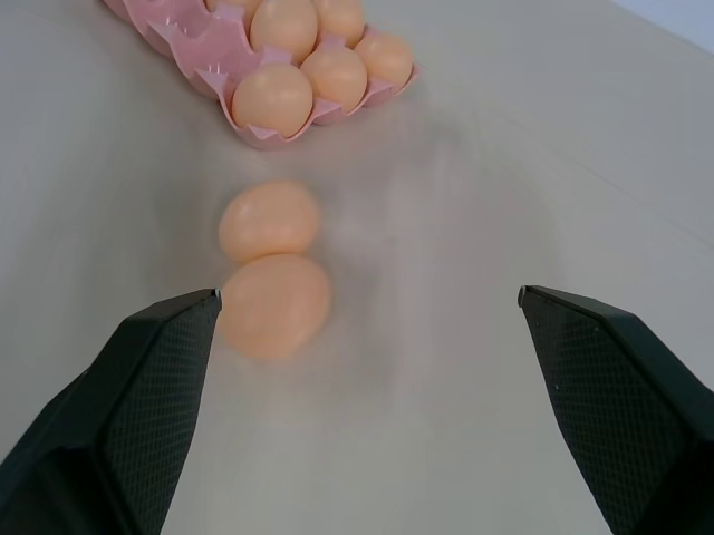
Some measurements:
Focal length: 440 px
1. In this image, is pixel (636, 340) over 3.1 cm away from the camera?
yep
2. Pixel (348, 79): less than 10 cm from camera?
nope
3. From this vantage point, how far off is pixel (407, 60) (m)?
0.285 m
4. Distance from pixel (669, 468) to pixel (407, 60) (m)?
0.279 m
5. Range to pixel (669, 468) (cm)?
5.8 cm
